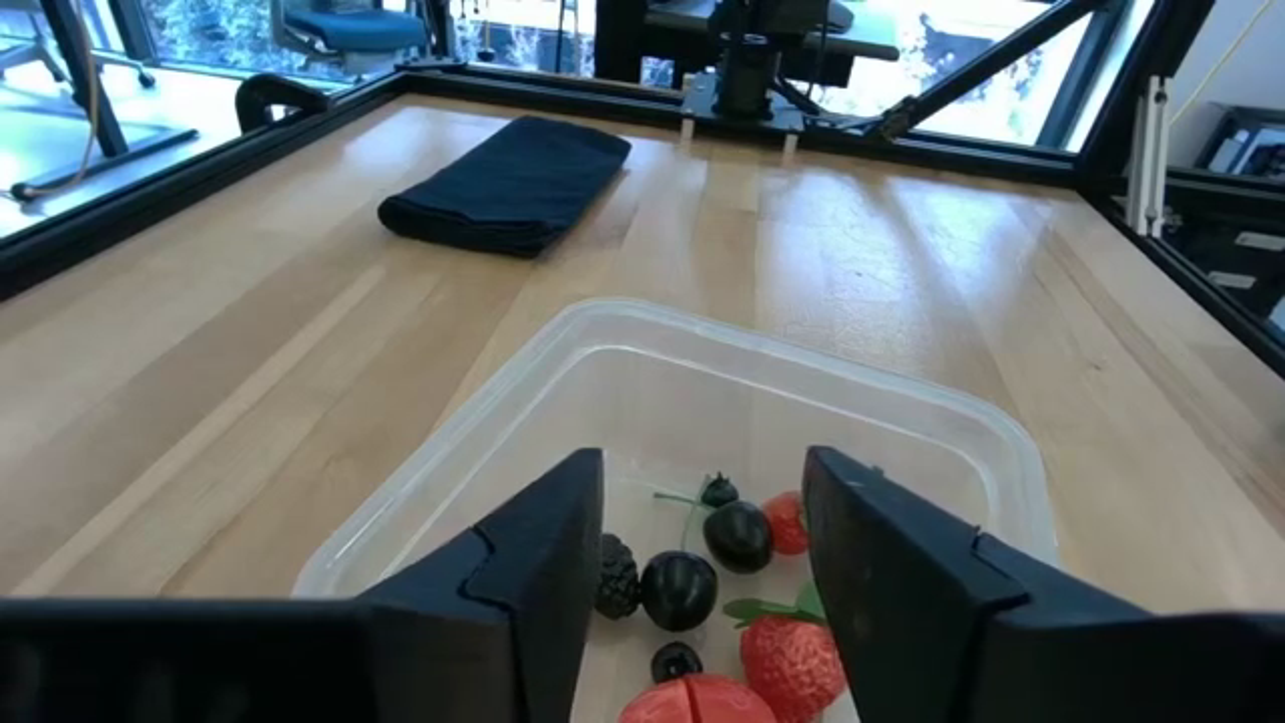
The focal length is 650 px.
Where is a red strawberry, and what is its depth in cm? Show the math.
Position in the image: (784, 509)
Opposite edges: (779, 495), (790, 552)
Span in pixels = √((790 - 779)² + (552 - 495)²) = 58 px
Real span ≈ 2.2 cm
Depth = focal length × real span / span in pixels = 650 × 2.2 / 58 = 24.7 cm
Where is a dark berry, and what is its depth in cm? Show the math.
Position in the image: (617, 579)
Opposite edges: (615, 619), (623, 543)
Span in pixels = √((623 - 615)² + (619 - 543)²) = 76 px
Real span ≈ 2.6 cm
Depth = focal length × real span / span in pixels = 650 × 2.6 / 76 = 22.2 cm
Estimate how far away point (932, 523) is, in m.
0.075
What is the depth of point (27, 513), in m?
0.226
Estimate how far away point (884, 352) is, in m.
0.381
